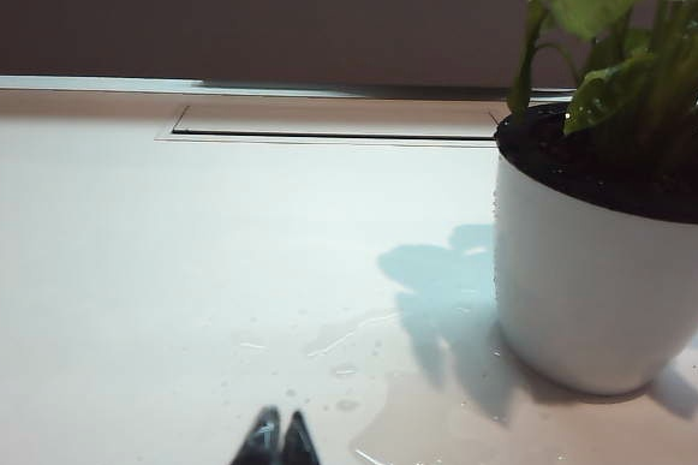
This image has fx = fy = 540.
**Question:** Should the end effector go left or right so it's aligned with the plant located at (x=643, y=79)? Reply in plain English.
**Answer:** Right for the plant located at (x=643, y=79).

**Question:** fingertips—the white pot located at (x=603, y=290) distance? Reply in plain English.
**Answer:** About 201 mm from the white pot located at (x=603, y=290).

**Question:** In the wrist camera, up or down from the end effector centerline, how far is the plant located at (x=643, y=79)? Reply in plain English.
**Answer:** Should be 18 mm up.

